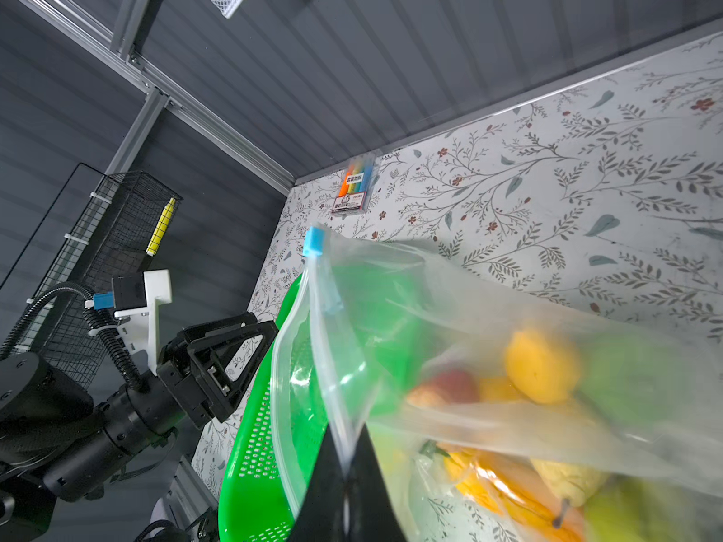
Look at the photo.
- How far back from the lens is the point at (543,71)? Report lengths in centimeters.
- 45.9 centimeters
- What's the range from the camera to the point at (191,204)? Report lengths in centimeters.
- 73.9 centimeters
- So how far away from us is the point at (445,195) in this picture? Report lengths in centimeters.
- 49.6 centimeters
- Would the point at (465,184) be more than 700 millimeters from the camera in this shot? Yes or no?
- No
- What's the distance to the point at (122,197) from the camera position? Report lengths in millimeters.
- 619 millimeters
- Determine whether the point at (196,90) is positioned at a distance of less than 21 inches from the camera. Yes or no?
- No
